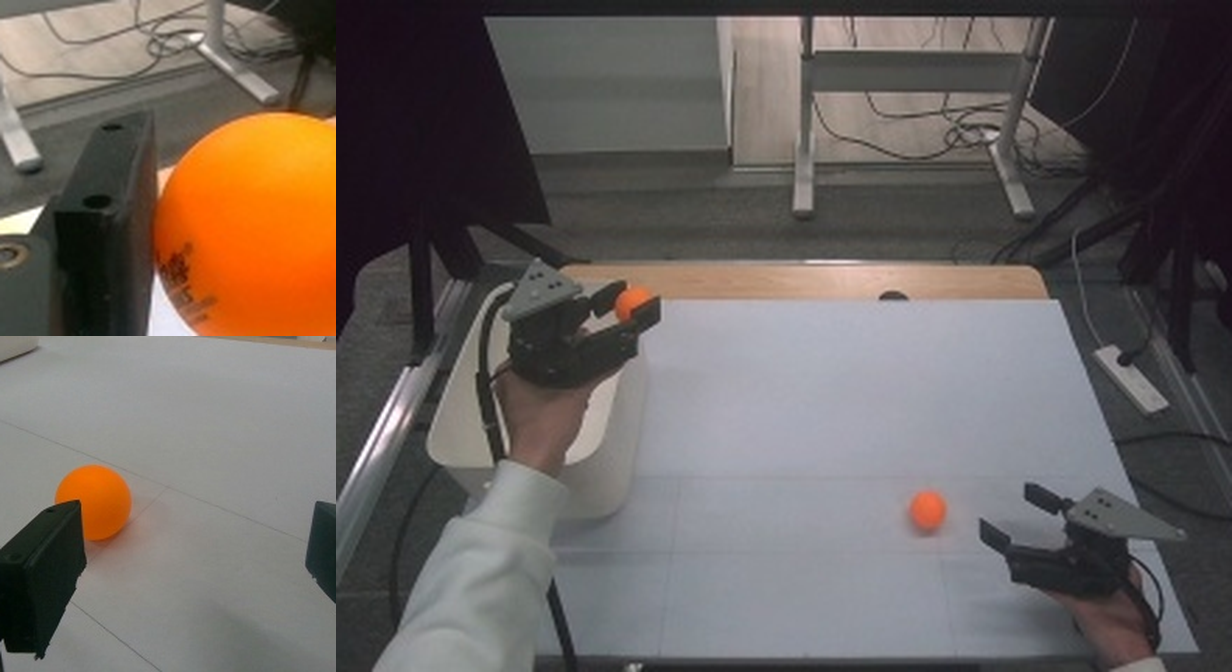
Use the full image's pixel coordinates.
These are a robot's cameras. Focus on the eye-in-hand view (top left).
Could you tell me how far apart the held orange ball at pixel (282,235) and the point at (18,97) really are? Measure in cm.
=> Around 197.2 cm
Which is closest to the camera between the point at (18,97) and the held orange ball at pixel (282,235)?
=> The held orange ball at pixel (282,235)
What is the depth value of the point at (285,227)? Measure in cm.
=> Around 9.1 cm
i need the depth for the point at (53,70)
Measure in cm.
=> Around 213.9 cm
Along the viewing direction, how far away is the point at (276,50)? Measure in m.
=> Around 2.259 m
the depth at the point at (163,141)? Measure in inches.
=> Around 70.4 in
